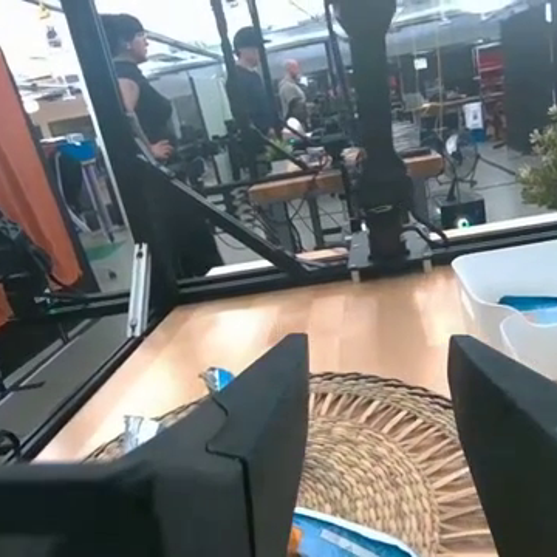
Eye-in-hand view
how far ahead along the gripper direction is the round wicker tray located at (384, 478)
Tell me briefly. -> About 0.178 meters.
In the gripper frame, how far must I translate up or down so I'm aligned with the round wicker tray? Tell me briefly. -> 0.196 meters down relative to the gripper axis.
